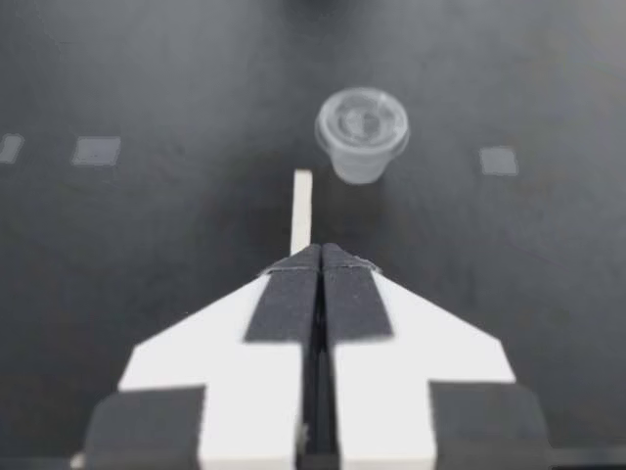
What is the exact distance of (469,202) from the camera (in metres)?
0.322

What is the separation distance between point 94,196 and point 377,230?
144mm

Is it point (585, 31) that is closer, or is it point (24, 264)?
point (24, 264)

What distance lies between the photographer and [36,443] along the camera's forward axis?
0.815ft

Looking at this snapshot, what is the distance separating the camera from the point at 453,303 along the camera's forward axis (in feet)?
0.949

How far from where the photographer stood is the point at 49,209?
0.311 m

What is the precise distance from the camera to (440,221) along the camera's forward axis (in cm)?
31.4

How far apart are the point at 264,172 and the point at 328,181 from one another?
0.034 metres

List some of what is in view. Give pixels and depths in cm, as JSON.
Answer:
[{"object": "cup", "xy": [361, 132], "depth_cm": 30.2}, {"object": "strip", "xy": [302, 195], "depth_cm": 32.1}]

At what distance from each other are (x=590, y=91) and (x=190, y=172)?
0.238m

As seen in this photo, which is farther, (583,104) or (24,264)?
(583,104)

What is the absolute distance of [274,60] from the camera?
0.376 m

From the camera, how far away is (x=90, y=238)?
302mm

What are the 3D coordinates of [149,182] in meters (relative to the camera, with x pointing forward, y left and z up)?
(0.322, 0.095, 0.025)

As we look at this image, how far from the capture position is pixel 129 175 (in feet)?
1.064

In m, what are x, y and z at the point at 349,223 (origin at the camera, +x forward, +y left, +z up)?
(0.312, -0.009, 0.004)

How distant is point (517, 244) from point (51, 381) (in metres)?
0.222
